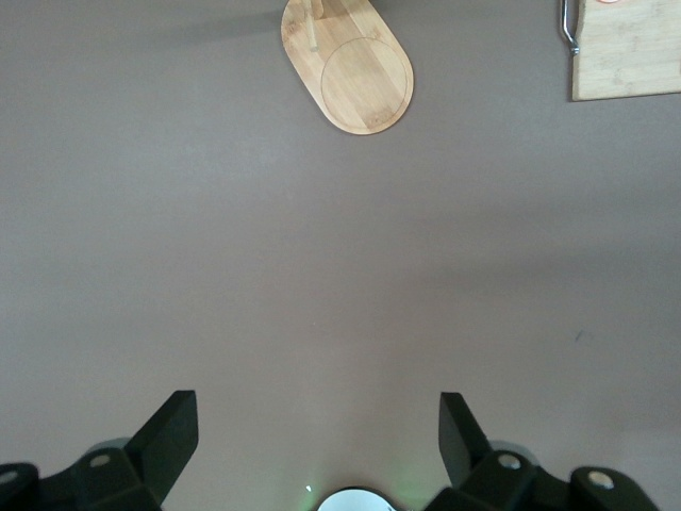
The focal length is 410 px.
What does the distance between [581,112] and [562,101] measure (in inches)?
1.24

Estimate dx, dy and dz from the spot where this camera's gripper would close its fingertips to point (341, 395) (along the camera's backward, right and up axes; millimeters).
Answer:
(-520, 6, -163)

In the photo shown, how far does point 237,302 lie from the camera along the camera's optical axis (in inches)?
25.99

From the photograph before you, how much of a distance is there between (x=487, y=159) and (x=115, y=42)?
22.16 inches

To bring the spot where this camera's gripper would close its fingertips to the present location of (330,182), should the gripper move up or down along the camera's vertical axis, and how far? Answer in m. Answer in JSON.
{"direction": "up", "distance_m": 0.177}

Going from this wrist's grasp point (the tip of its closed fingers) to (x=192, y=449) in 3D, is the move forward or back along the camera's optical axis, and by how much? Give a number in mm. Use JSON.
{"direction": "back", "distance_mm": 19}

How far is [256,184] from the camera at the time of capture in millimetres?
620

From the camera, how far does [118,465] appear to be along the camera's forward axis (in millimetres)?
103

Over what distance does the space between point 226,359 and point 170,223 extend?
23.8cm

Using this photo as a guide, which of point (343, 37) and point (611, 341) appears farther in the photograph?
point (611, 341)

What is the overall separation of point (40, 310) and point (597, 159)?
90.3 cm

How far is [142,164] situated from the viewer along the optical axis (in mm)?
622

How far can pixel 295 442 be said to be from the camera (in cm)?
70.7

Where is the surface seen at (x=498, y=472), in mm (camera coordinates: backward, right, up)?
(-101, 38, -52)

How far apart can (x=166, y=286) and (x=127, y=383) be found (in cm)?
19.3

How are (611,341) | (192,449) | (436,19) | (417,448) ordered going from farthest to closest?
(417,448) > (611,341) > (436,19) > (192,449)

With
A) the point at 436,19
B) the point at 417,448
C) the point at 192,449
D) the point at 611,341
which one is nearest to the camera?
the point at 192,449

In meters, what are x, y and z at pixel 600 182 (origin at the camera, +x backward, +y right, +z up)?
(-0.594, 0.373, 0.112)

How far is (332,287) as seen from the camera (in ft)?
2.122

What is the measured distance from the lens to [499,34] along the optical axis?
0.561 metres

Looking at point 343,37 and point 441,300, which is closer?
point 343,37

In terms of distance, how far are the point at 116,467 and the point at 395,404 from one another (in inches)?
24.64

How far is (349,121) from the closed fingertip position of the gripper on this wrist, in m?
0.497

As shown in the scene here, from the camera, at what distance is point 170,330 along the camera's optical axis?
26.62 inches

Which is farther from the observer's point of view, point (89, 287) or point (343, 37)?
point (89, 287)

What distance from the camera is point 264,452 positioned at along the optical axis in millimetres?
715

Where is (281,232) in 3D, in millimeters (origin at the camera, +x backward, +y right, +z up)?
(-633, -96, 42)
